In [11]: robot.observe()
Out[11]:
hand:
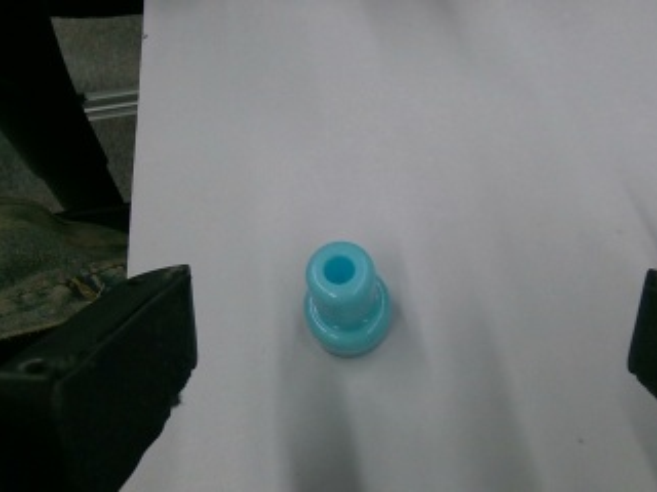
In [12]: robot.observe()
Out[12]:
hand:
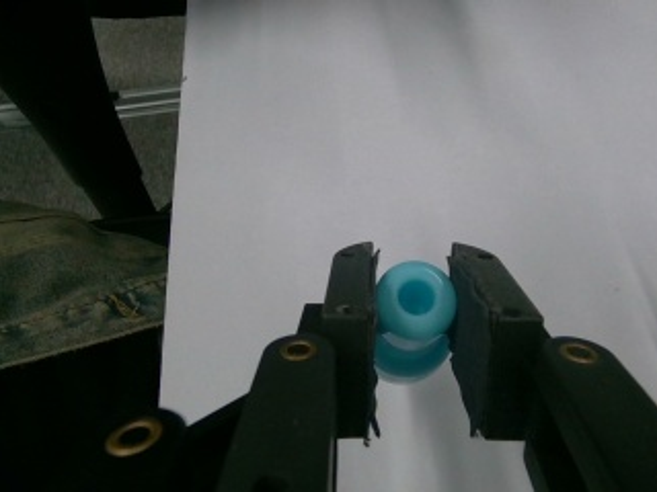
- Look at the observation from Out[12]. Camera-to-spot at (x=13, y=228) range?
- 31.2 centimeters
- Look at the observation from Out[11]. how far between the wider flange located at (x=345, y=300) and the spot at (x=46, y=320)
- 16.9 centimeters
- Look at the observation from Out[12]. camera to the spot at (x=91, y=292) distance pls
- 27.2 centimeters
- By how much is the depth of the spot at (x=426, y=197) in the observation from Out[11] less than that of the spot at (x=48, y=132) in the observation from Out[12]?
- 21.3 centimeters
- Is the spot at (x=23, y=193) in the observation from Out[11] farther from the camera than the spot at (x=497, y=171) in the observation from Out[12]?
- yes
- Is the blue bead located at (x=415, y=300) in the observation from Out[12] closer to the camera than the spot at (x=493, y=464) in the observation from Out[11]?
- yes
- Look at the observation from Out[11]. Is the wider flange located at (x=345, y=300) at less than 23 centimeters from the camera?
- yes
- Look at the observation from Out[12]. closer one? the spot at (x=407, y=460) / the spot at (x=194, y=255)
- the spot at (x=407, y=460)
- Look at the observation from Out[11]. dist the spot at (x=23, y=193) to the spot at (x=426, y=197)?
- 118.3 centimeters
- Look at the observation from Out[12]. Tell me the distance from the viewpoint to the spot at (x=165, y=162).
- 109.8 centimeters
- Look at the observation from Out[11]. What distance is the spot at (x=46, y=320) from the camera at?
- 21.4 centimeters
